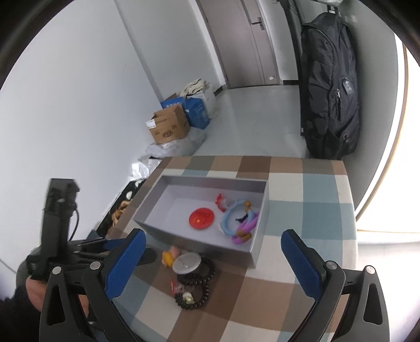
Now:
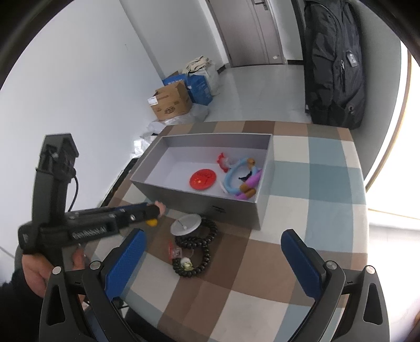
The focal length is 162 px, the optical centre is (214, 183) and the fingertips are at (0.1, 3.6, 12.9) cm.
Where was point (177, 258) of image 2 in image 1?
[179, 293]
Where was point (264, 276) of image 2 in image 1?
[258, 309]
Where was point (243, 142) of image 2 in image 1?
[239, 186]
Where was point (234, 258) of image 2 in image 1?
[231, 293]
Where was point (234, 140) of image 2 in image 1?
[231, 183]
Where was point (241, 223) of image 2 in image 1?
[237, 263]
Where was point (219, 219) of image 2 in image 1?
[217, 258]
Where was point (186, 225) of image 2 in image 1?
[187, 263]
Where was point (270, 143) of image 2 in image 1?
[266, 188]
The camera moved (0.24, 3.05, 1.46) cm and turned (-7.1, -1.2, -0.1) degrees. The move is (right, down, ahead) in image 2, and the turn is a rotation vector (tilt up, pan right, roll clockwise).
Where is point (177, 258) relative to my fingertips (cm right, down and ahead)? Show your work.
Same point in image 1: (179, 293)
Lens distortion: too large to triangulate
Depth by eye: about 17.9 cm
Right of the camera: about -4.5 cm
Down from the camera: about 9.2 cm
From the fingertips = (right, down, depth) - fingertips = (-4.5, 9.2, 17.9) - (0.1, 3.6, 12.9) = (-4.6, 5.6, 5.0) cm
Would the fingertips close on that exact spot? no
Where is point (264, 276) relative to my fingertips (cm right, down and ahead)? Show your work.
Same point in image 1: (258, 309)
Lens distortion: too large to triangulate
Depth by eye: about 14.4 cm
Right of the camera: about 5.2 cm
Down from the camera: about 9.8 cm
From the fingertips = (right, down, depth) - fingertips = (5.2, 9.8, 14.4) - (0.1, 3.6, 12.9) = (5.1, 6.2, 1.5) cm
Would the fingertips close on that exact spot? no
